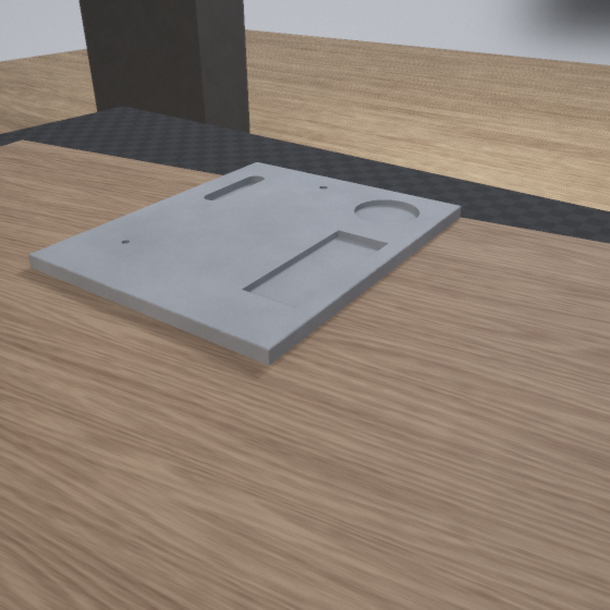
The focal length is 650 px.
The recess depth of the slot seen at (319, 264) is 0.4 cm.
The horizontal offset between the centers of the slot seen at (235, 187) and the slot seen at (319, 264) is 13.2 cm.
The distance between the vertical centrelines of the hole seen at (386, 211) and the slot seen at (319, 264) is 8.6 cm.
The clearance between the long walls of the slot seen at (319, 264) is 3.3 cm.
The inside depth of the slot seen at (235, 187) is 0.5 cm.
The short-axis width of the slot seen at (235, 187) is 1.3 cm.
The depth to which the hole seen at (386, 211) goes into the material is 0.4 cm.
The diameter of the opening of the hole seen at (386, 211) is 4.0 cm.
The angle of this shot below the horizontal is 30°.
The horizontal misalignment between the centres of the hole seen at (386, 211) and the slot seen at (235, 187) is 10.8 cm.
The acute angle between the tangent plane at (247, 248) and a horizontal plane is 0°.
